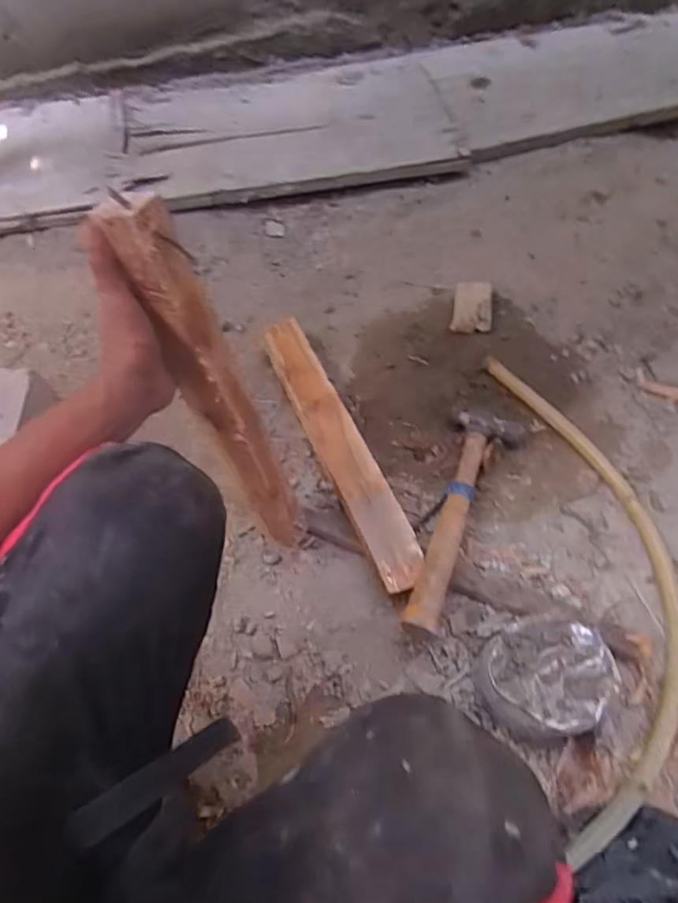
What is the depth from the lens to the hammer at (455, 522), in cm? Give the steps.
Opposite edges: (491, 414), (420, 630)
Real span parallel to the image plane ≈ 28.3 cm
Span in the image = √((491 - 420)² + (630 - 414)²) = 227 px
Focal length ≈ 560 px
Depth = focal length · real span / span in the image = 560 · 28.3 / 227 = 69.8 cm
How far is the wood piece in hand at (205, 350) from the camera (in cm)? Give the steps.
Opposite edges: (117, 195), (297, 537)
Real span parallel to the image plane ≈ 36.7 cm
Span in the image = √((297 - 117)² + (537 - 195)²) = 386 px
Depth = focal length · real span / span in the image = 560 · 36.7 / 386 = 53.2 cm
